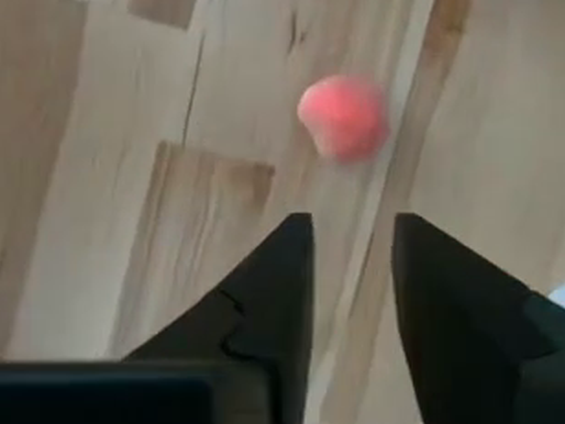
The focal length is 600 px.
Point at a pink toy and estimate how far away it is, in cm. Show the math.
Pixel: (343, 107)
Edges: (324, 80), (369, 155)
Size in the image = √((369 - 324)² + (155 - 80)²) = 87 px
Actual size ≈ 3.3 cm
Distance = focal length · actual size / size in the image = 600 · 3.3 / 87 = 22.8 cm
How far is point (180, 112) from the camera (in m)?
0.215
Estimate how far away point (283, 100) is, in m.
0.224
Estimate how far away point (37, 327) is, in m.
0.209
